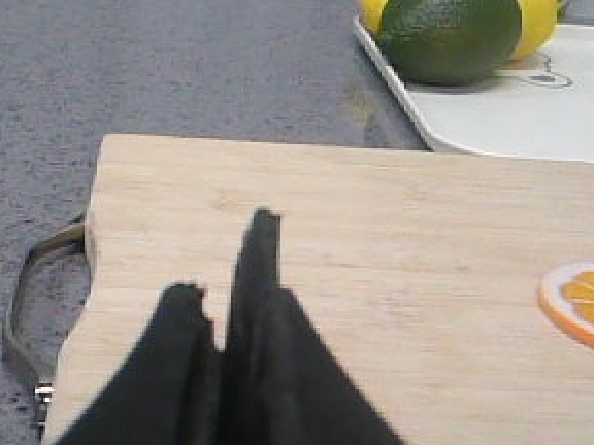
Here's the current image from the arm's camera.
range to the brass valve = Not in the image.
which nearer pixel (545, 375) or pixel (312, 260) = Pixel (545, 375).
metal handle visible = YES.
